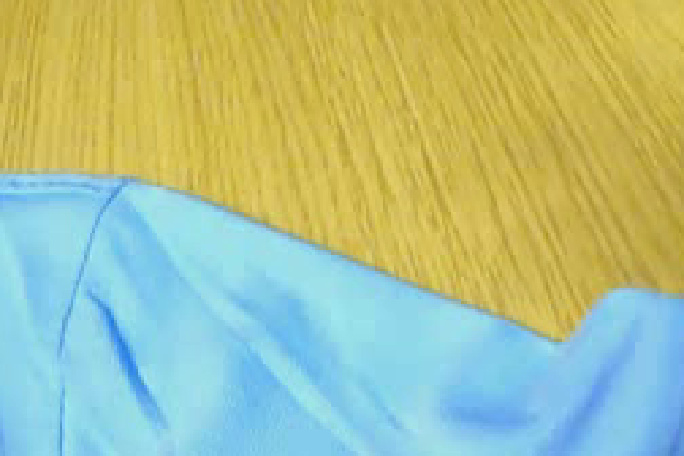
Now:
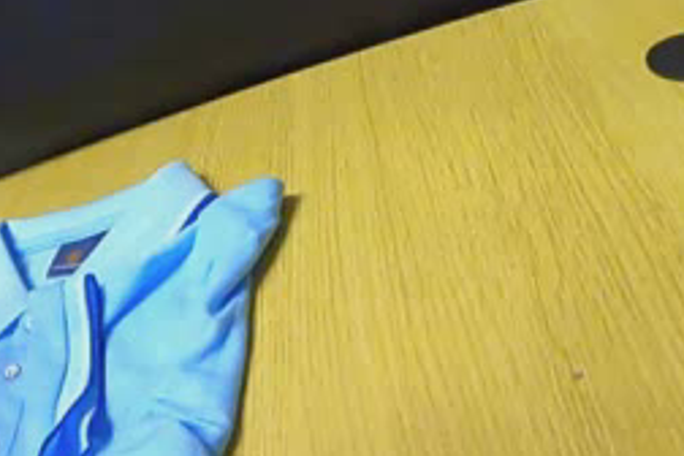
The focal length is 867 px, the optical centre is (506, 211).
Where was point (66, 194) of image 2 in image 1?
out of view
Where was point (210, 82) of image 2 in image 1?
out of view
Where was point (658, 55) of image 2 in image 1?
out of view
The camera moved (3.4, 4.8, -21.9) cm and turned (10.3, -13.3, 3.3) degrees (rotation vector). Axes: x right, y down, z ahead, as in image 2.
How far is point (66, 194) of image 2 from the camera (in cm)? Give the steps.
In image 1: out of view, so can't triangulate
Depth by eye ≈ 49.8 cm
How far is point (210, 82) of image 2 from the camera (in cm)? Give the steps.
In image 1: out of view, so can't triangulate
Depth by eye ≈ 54.7 cm
